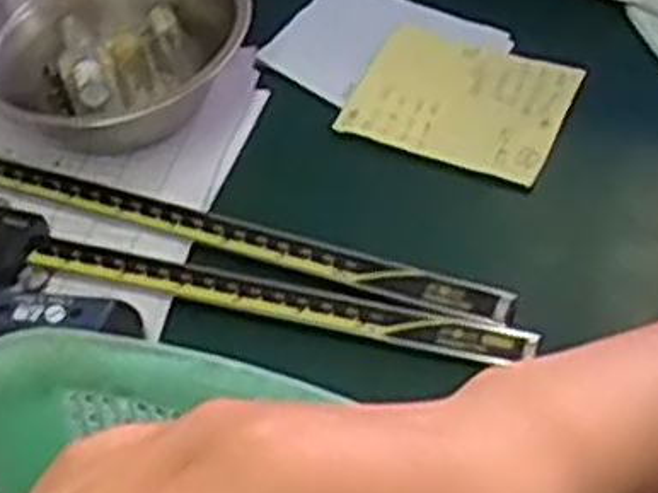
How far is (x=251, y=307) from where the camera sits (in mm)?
453

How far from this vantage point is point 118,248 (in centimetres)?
47.5

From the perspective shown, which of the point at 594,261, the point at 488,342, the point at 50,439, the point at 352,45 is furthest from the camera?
the point at 352,45

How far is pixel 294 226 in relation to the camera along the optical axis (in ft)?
1.848

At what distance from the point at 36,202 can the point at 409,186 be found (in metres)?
0.164

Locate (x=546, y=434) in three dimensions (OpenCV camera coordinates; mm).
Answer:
(46, 40, 246)

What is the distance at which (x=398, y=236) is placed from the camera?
538 mm

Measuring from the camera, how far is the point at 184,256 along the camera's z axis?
468 millimetres

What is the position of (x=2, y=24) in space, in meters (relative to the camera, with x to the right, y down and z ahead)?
(-0.142, -0.096, 0.493)

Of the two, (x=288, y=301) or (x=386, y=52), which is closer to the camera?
(x=288, y=301)

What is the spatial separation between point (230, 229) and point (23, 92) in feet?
0.446

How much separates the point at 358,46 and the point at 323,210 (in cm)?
8.1

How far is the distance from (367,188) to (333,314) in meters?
0.099

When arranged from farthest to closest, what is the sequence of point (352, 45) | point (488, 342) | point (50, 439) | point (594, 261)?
point (352, 45) → point (594, 261) → point (488, 342) → point (50, 439)

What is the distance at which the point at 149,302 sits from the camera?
45.8cm

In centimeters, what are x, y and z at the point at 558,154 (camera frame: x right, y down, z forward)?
(10.0, -4.0, 49.7)

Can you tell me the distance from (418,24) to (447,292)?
0.162m

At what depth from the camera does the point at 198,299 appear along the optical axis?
0.457m

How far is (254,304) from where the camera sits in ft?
1.485

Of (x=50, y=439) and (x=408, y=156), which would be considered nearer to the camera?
(x=50, y=439)

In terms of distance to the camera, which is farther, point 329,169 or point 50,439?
point 329,169

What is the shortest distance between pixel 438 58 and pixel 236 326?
0.548 feet

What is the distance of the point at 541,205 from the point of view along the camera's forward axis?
48.4 centimetres
